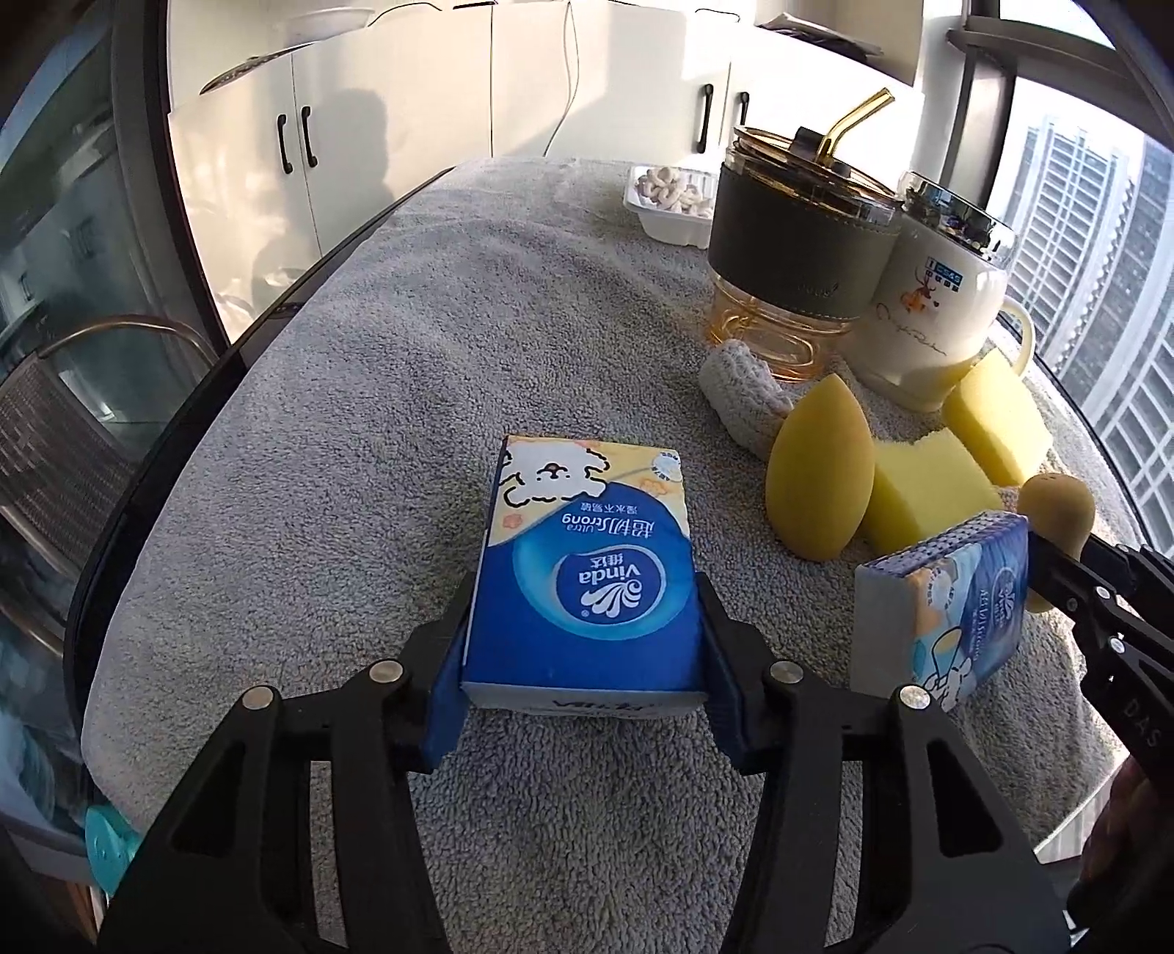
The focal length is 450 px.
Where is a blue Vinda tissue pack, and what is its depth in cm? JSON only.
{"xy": [585, 621], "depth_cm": 9.1}
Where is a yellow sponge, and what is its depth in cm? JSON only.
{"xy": [931, 485], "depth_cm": 13.3}
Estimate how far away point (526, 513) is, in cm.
10.9
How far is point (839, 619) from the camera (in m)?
0.126
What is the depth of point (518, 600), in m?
0.093
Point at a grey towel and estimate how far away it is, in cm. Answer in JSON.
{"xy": [323, 521], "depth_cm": 14.2}
